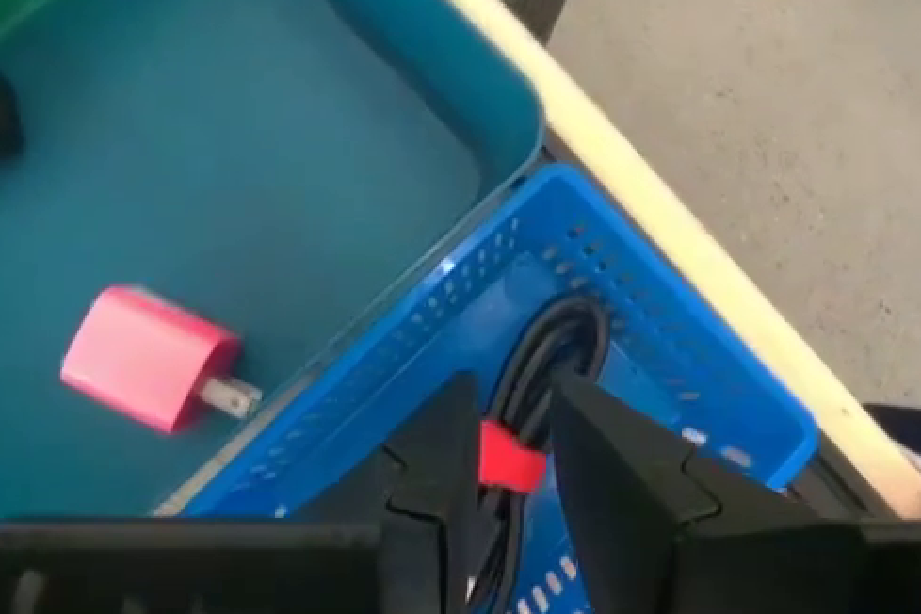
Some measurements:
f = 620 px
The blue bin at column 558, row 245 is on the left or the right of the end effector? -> right
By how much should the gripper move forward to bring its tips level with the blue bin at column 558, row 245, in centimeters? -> 10.2 centimeters
